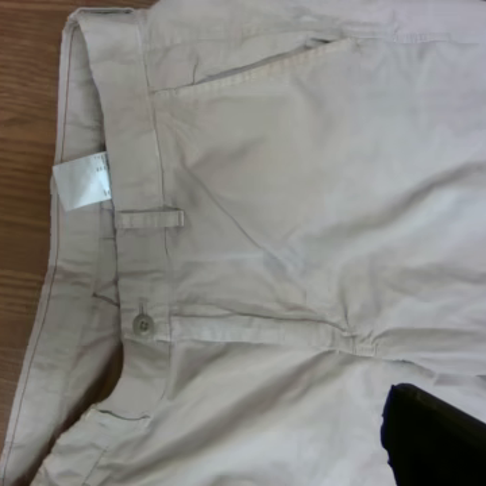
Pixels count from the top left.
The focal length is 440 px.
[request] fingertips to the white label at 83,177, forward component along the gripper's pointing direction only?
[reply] 267 mm
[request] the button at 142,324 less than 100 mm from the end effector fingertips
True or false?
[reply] false
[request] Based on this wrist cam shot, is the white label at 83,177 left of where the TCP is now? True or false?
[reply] true
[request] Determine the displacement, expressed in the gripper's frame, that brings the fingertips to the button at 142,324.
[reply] left: 30 mm, down: 151 mm and forward: 230 mm
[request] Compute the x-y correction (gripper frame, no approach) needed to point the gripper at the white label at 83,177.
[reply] left: 76 mm and down: 34 mm
